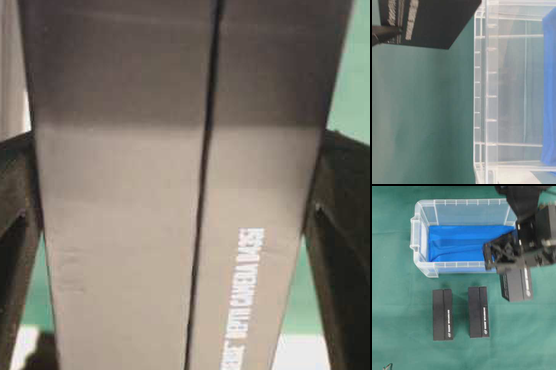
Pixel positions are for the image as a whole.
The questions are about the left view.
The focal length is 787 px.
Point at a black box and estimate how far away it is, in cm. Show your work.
Pixel: (181, 124)
Edges: (30, 100), (330, 100)
Apparent span = 330 − 30 = 300 px
True span ≈ 4.7 cm
Distance = focal length × true span ÷ apparent span = 787 × 4.7 ÷ 300 = 12.3 cm
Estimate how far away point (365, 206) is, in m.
0.115
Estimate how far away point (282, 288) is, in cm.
15.4
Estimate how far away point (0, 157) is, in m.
0.134
